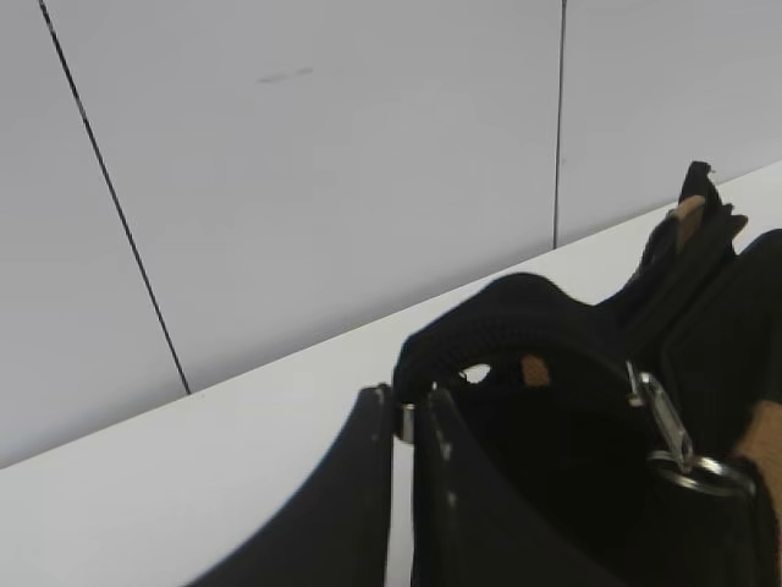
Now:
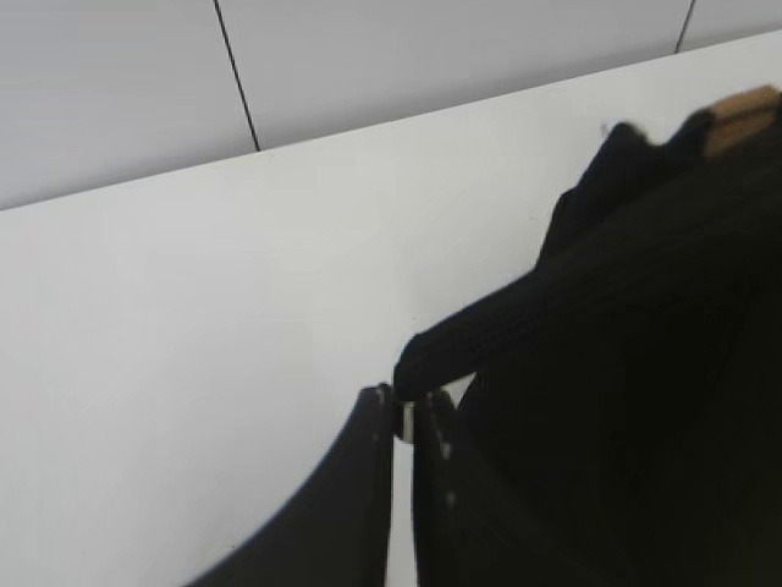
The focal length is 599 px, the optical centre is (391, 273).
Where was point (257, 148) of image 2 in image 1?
[187, 392]
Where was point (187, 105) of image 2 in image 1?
[115, 363]
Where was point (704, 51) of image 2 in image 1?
[577, 244]
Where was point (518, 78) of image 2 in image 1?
[425, 289]
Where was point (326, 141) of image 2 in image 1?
[255, 373]
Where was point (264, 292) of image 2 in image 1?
[198, 543]
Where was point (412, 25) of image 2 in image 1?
[320, 260]
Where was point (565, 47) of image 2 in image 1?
[459, 258]
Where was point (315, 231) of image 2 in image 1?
[249, 465]
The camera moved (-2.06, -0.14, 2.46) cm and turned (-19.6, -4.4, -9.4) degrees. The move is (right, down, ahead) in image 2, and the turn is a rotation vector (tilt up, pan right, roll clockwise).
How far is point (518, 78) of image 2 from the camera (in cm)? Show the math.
In image 1: (425, 289)
Lens distortion: small
Corrected for the turn = (425, 289) rotated by (19.6, 4.4, 9.4) degrees = (489, 88)
Shift in x = 489 − 518 = -29 px
Pixels from centre = 489 − 391 = 98 px
Depth = (focal length × move right − pixels from centre × move ahead) ÷ shift = (599 × (-2.06) − 98 × 2.46) ÷ (-29) = (-1233.94 − 241.08) ÷ (-29) = -1475.02 ÷ (-29) = 50.9 cm
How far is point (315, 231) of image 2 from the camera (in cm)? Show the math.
In image 1: (249, 465)
Lens distortion: small
Corrected for the turn = (249, 465) rotated by (19.6, 4.4, 9.4) degrees = (291, 233)
Shift in x = 291 − 315 = -24 px
Pixels from centre = 291 − 391 = -100 px
Depth = (focal length × move right − pixels from centre × move ahead) ÷ shift = (599 × (-2.06) − (-100) × 2.46) ÷ (-24) = (-1233.94 − (-246)) ÷ (-24) = -987.94 ÷ (-24) = 41.2 cm
